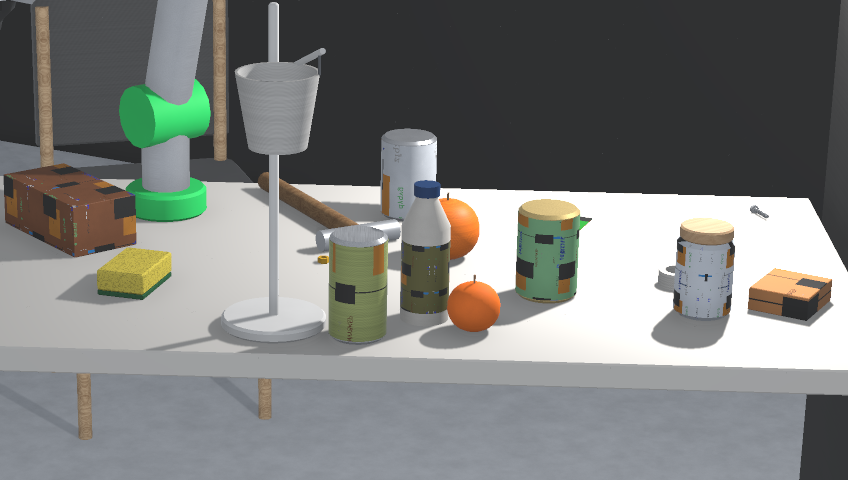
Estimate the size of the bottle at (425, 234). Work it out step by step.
Actual size ≈ 16.9 cm
Opposite edges: (423, 325), (427, 180)
Size in the image = √((427 − 423)² + (325 − 180)²) = 145 px
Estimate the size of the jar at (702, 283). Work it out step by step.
Actual size ≈ 11.9 cm
Opposite edges: (700, 320), (708, 218)
Size in the image = √((708 − 700)² + (320 − 218)²) = 102 px
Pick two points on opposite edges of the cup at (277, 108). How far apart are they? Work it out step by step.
Actual size ≈ 7.5 cm
Opposite edges: (241, 108), (313, 108)
Size in the image = 313 − 241 = 72 px
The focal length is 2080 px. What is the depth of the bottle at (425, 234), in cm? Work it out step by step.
Distance from the camera = focal length × actual size / size in the image = 2080 × 16.9 / 145 = 242.4 cm
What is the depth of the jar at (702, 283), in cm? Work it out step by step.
Distance from the camera = focal length × actual size / size in the image = 2080 × 11.9 / 102 = 242.7 cm
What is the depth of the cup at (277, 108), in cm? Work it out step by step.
Distance from the camera = focal length × actual size / size in the image = 2080 × 7.5 / 72 = 216.7 cm
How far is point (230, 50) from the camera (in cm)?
590.7
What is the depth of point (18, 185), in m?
2.677
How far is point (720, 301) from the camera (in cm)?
242.7
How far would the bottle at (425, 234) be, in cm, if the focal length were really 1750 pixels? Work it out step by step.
Distance from the camera = focal length × actual size / size in the image = 1750 × 16.9 / 145 = 204.0 cm
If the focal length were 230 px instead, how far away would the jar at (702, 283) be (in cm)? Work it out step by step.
Distance from the camera = focal length × actual size / size in the image = 230 × 11.9 / 102 = 26.8 cm
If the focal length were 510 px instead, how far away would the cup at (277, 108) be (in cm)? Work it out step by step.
Distance from the camera = focal length × actual size / size in the image = 510 × 7.5 / 72 = 53.1 cm
